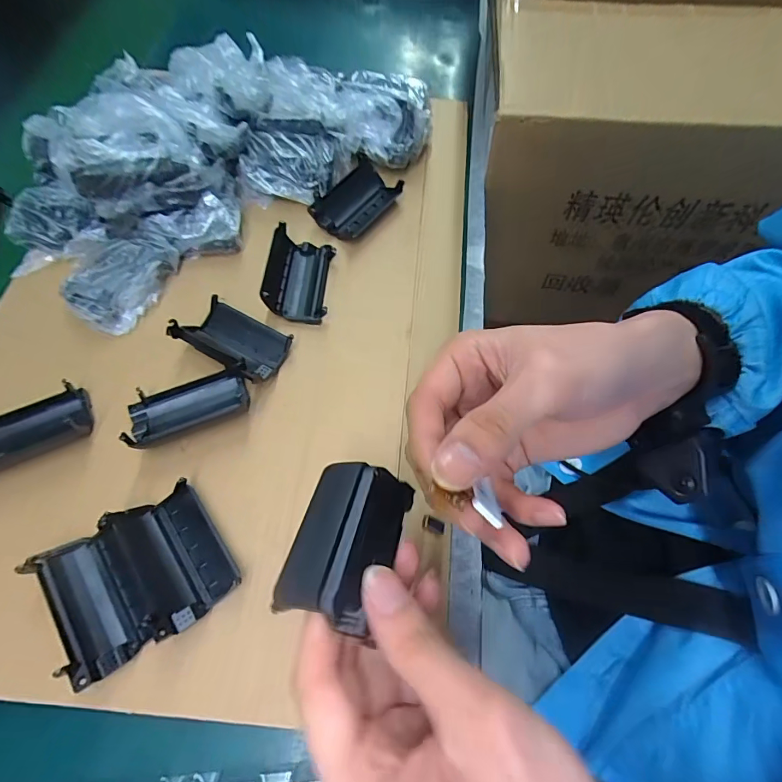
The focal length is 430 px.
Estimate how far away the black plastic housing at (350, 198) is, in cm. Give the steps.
Opposite edges: (338, 239), (401, 180)
Real size ≈ 7.2 cm
Size in pixels = √((401 - 338)² + (239 - 180)²) = 86 px
Distance from the camera = focal length · real size / size in pixels = 430 · 7.2 / 86 = 36.0 cm
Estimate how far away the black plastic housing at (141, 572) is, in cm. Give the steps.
Opposite edges: (53, 675), (239, 569)
Real size ≈ 11.6 cm
Size in pixels = √((239 - 53)² + (675 - 569)²) = 214 px
Distance from the camera = focal length · real size / size in pixels = 430 · 11.6 / 214 = 23.3 cm
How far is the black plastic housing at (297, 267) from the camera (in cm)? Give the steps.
Opposite edges: (308, 242), (289, 322)
Real size ≈ 6.2 cm
Size in pixels = √((308 - 289)² + (322 - 242)²) = 82 px
Distance from the camera = focal length · real size / size in pixels = 430 · 6.2 / 82 = 32.5 cm
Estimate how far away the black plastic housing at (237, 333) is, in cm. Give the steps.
Opposite edges: (172, 319), (275, 375)
Real size ≈ 8.1 cm
Size in pixels = √((275 - 172)² + (375 - 319)²) = 117 px
Distance from the camera = focal length · real size / size in pixels = 430 · 8.1 / 117 = 29.8 cm
